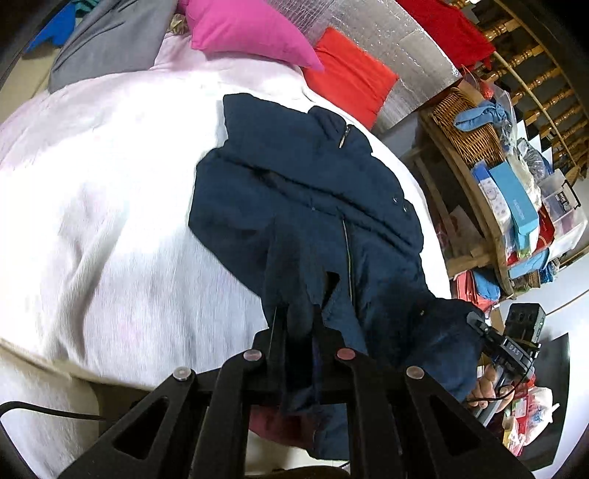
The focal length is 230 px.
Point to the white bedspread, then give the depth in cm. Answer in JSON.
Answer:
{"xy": [110, 221], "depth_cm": 18.1}

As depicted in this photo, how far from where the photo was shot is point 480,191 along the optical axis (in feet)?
2.001

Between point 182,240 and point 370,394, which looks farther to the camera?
point 182,240

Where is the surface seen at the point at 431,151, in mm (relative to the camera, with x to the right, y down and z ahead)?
(837, -618, 1090)

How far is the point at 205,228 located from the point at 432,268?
0.635 metres

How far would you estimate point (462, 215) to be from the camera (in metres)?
0.899

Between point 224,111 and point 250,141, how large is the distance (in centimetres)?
9.8

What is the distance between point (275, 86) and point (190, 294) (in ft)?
1.844

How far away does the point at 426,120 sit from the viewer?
87.0cm

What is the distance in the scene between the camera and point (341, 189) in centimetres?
34.7

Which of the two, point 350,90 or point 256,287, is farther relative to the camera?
point 350,90

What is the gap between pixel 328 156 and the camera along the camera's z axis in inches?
14.01

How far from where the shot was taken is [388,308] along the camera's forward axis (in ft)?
1.071

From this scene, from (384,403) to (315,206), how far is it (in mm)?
314

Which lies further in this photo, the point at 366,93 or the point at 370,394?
the point at 366,93

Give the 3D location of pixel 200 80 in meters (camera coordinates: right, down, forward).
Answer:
(-0.204, -0.381, 0.358)

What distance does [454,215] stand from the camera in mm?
941

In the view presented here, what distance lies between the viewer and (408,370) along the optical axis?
65 mm
